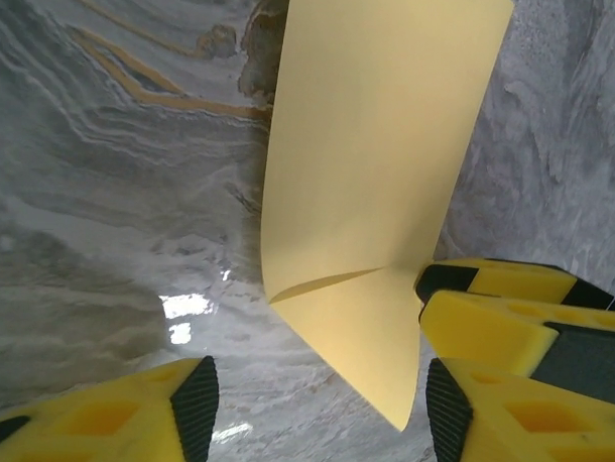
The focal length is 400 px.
Find the depth of point (70, 123). Approximately 7.3cm.
quick check: point (441, 98) or point (589, 182) closer to cam? Point (441, 98) is in front.
Say which is nearer to the lens: point (448, 192) or point (152, 369). Point (152, 369) is closest.
Compute the norm of the vector from point (448, 192) to point (70, 123). roughly 13.9cm
Measure how far point (152, 369) and point (589, 182) are from each other. The distance is about 34.4cm.
From where this photo was taken, how far away is point (239, 438)? I'd say 12.9cm.
